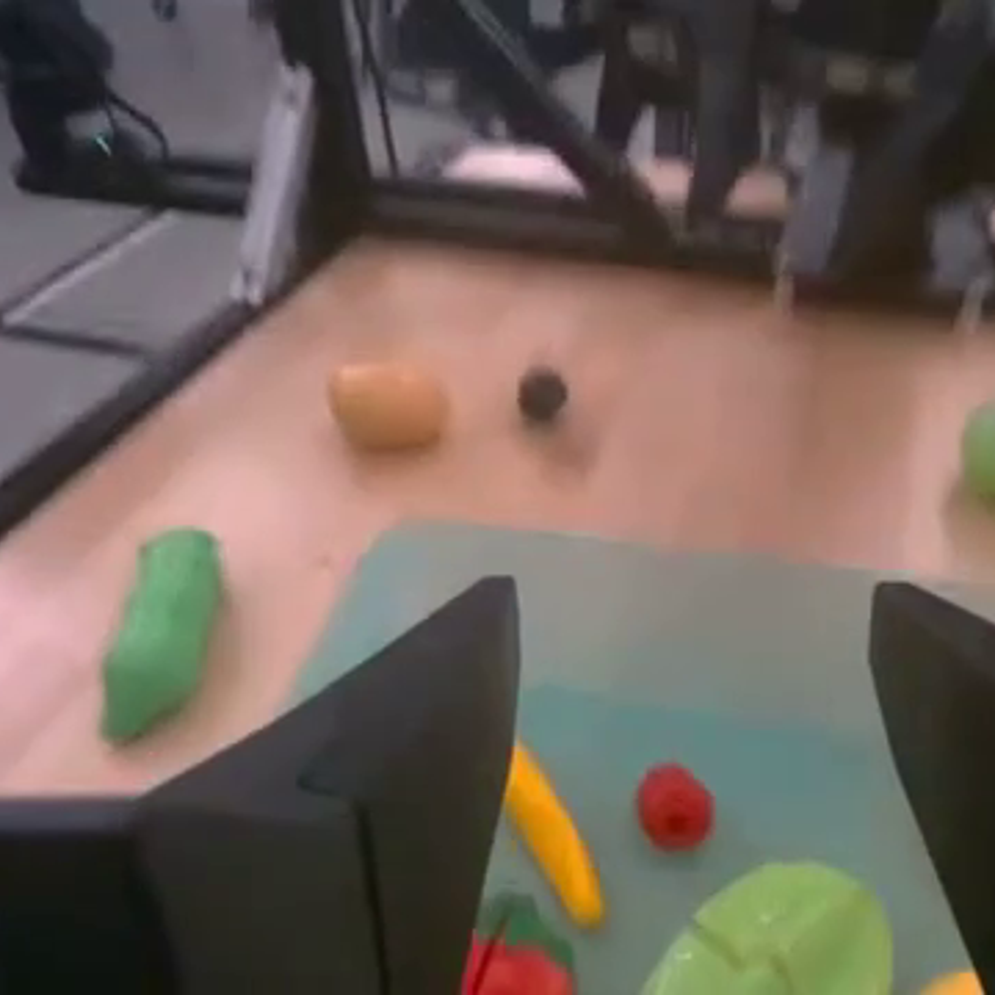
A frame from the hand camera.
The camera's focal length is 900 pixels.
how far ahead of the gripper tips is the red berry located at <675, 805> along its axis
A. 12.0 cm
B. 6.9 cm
A

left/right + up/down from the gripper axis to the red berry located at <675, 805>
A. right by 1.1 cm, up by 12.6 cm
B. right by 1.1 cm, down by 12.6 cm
B

